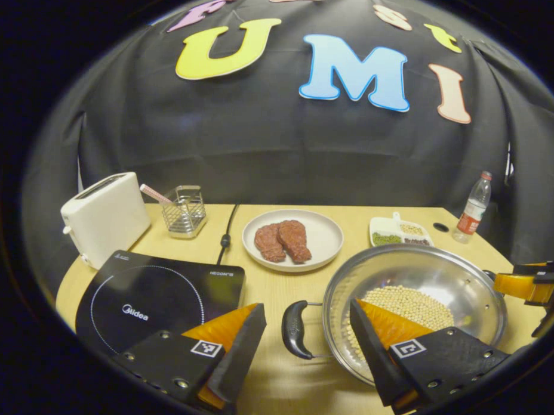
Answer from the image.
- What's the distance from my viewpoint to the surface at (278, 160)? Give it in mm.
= 580
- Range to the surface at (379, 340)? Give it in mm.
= 69
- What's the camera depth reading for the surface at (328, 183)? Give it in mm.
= 608
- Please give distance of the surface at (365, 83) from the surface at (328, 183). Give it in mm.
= 420
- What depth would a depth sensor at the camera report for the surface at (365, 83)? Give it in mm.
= 444
